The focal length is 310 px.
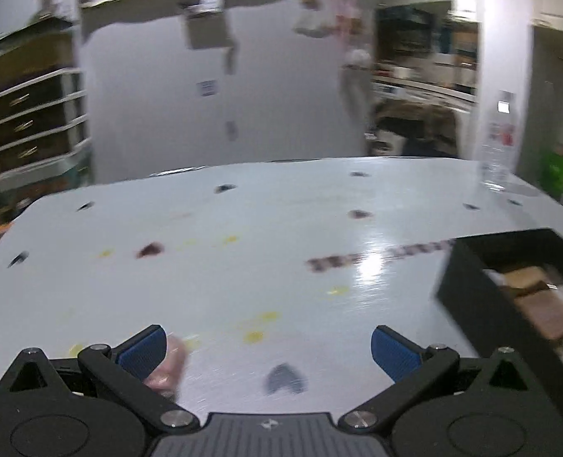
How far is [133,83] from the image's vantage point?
0.956 m

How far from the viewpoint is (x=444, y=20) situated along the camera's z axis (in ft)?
7.167

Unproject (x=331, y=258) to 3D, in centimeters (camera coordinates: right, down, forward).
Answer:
(5.6, 3.3, 34.9)

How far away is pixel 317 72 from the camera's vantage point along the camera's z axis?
1.099 m

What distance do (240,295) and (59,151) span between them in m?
0.886

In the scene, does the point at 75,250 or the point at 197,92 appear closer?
the point at 75,250

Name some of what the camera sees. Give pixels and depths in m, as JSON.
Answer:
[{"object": "black box", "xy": [474, 305], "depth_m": 0.227}]

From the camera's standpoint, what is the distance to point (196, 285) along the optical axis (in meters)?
0.302

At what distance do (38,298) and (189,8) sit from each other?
1024mm

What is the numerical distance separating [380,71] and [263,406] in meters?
3.284

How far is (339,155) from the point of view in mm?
1289

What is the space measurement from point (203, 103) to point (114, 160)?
0.403 metres

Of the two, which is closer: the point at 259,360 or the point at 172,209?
the point at 259,360

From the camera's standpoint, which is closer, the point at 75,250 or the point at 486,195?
the point at 75,250

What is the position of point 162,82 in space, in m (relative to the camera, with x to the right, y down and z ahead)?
(-0.423, -0.538, 0.985)

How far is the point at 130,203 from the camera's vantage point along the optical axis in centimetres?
47.3

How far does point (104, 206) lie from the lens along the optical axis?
0.467 meters

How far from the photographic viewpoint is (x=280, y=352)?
0.233 meters
